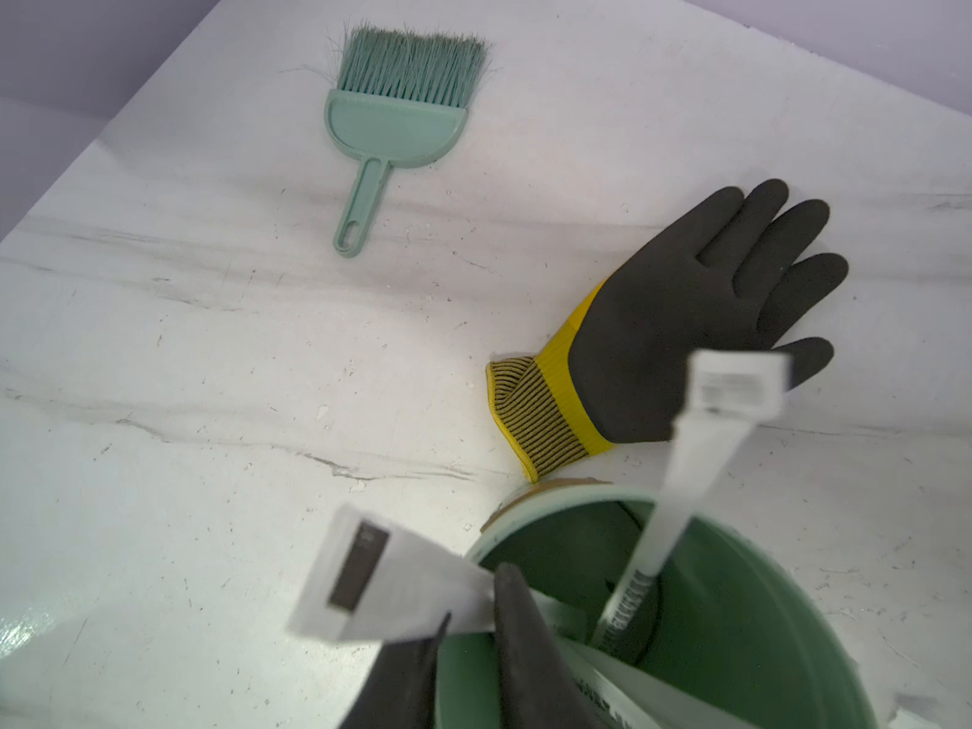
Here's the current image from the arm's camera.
> Alignment to the green hand brush at pixel [397, 120], two components please: lateral and vertical. Measure in centimeters.
left by 5.5 cm and up by 9.9 cm
> Okay so which is closer to the fingers, the pinched straw at pixel [391, 592] or the leaning straw at pixel [700, 435]?
the pinched straw
